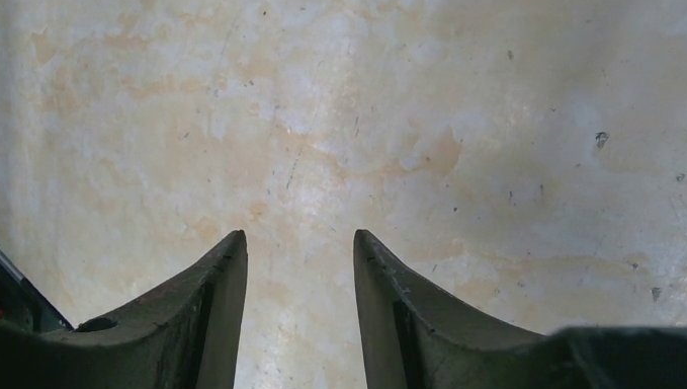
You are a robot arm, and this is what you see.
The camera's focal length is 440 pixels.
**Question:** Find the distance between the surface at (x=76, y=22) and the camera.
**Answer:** 31.4 cm

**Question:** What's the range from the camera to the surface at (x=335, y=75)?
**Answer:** 20.9 cm

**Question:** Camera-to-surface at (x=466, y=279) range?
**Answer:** 19.4 cm

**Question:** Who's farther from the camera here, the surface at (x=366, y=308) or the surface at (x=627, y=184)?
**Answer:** The surface at (x=627, y=184)

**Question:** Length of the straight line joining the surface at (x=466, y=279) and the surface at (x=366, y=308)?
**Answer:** 9.0 cm

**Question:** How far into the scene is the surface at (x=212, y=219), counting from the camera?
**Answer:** 27.1 cm

